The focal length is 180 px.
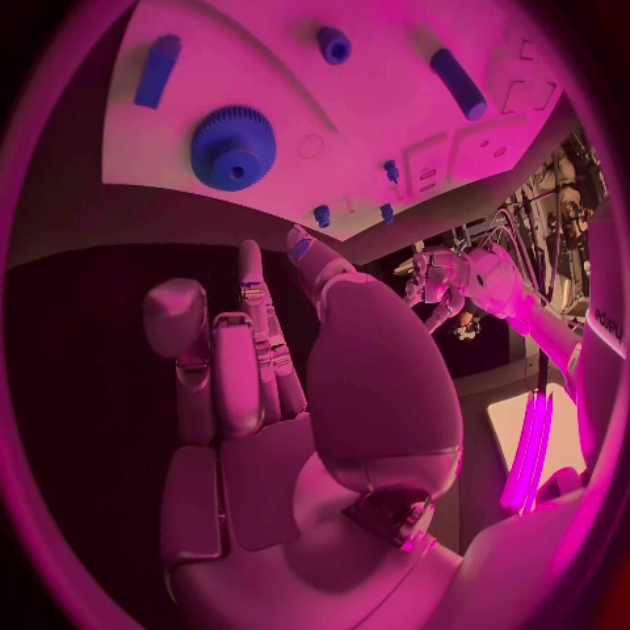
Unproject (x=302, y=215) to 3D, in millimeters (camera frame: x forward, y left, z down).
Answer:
(229, 11, -109)

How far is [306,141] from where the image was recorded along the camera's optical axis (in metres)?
0.116

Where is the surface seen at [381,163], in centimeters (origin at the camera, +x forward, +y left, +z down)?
(16.1, -7.9, -13.6)

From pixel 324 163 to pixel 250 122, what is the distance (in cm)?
8.8

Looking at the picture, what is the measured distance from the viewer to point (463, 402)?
5.735 feet

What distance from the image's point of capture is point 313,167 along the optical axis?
0.487 ft

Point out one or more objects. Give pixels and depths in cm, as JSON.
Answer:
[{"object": "blue gear", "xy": [234, 148], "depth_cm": 8.3}]

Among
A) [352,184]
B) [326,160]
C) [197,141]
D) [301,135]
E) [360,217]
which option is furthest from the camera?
[360,217]

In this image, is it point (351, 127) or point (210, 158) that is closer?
point (210, 158)

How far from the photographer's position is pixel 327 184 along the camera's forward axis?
0.590ft

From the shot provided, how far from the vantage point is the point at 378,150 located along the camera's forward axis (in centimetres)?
14.1

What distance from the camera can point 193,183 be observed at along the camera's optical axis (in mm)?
111

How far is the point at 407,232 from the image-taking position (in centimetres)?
46.2

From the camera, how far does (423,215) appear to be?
0.349 m

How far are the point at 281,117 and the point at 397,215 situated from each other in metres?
0.311

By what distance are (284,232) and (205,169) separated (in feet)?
0.628

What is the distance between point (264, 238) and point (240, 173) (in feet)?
0.572

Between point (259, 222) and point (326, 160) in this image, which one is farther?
point (259, 222)
